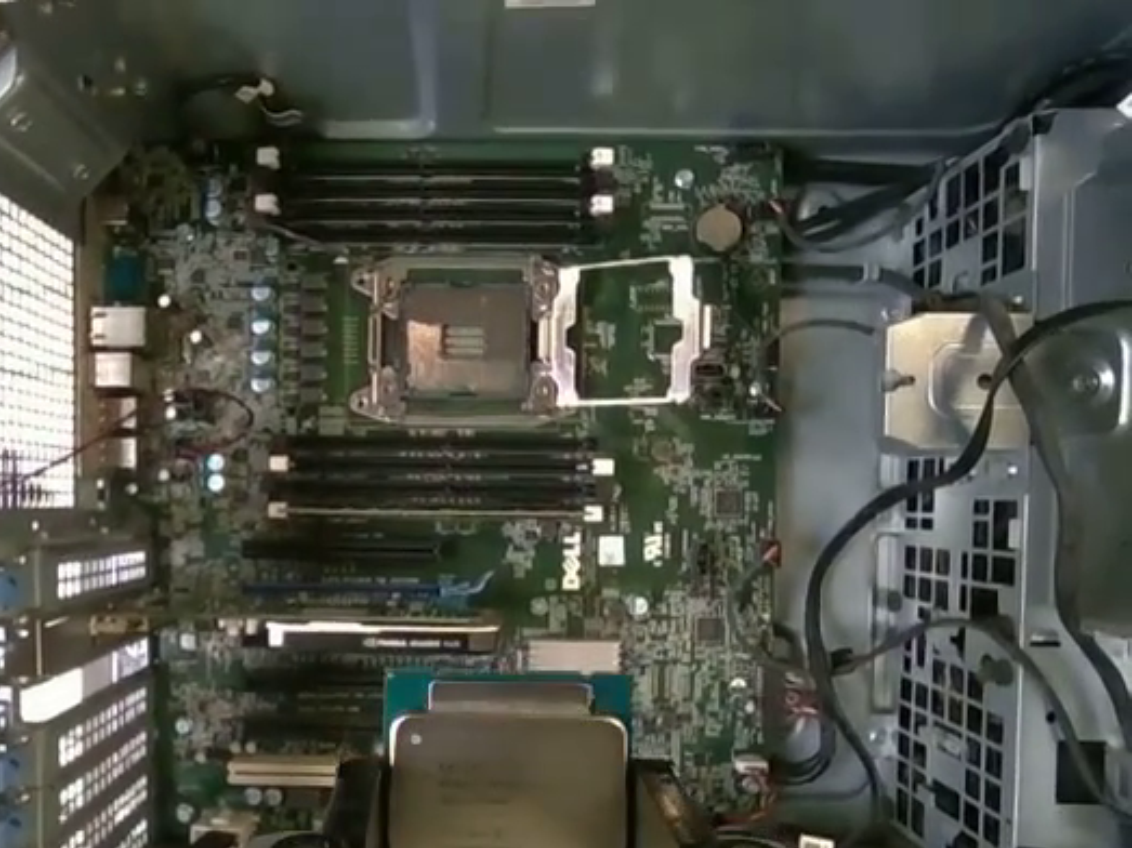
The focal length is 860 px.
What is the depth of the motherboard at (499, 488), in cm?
39.4
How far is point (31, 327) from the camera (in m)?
0.322
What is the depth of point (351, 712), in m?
0.399
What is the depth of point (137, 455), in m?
0.388
